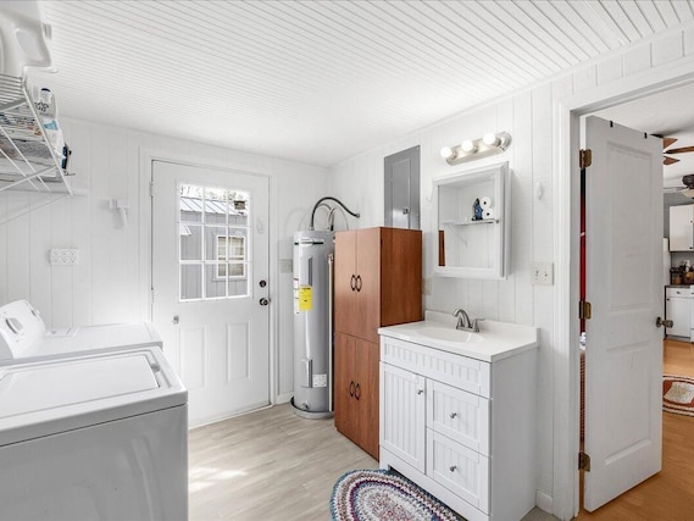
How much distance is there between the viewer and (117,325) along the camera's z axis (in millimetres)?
2494

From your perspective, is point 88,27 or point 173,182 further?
point 173,182

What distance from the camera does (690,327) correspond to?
5.22 metres

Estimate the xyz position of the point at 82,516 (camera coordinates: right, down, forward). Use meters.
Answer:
(-0.77, 0.75, 1.05)

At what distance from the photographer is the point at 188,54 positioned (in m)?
1.70

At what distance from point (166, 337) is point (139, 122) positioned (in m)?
1.61

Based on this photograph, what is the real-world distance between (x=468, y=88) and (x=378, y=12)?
0.86m

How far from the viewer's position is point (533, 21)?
1451 millimetres

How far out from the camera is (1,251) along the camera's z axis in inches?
89.7

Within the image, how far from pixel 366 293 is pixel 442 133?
1273 millimetres

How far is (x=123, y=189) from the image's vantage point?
2667 millimetres

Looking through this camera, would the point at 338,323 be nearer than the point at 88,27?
No

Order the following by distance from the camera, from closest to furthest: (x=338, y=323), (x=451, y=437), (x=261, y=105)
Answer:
(x=451, y=437) → (x=261, y=105) → (x=338, y=323)

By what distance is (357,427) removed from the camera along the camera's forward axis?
2.57 m

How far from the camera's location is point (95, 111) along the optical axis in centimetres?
237

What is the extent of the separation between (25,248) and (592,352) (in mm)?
3489

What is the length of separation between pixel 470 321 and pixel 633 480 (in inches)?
50.5

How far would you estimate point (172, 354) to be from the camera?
284 centimetres

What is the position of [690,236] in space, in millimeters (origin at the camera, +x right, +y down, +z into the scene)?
(5444, -386, 5420)

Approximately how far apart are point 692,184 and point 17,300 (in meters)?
5.97

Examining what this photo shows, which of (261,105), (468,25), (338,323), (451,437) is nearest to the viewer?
(468,25)

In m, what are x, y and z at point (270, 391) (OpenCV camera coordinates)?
(-0.72, 1.22, 3.32)
